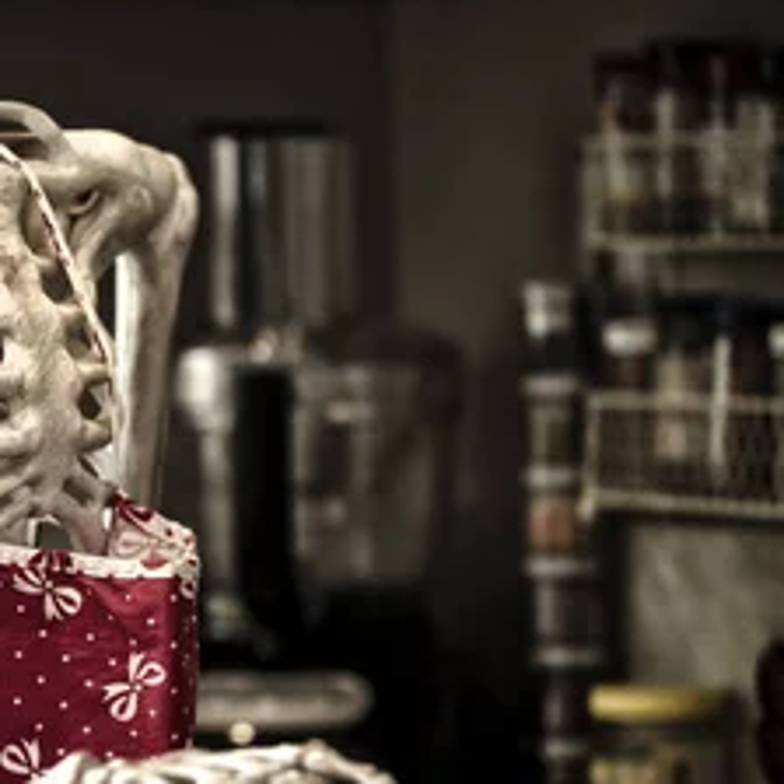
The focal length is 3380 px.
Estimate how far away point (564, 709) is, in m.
2.520
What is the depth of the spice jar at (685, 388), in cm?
240.2
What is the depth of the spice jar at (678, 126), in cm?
239.8
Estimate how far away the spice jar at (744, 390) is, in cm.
234.4
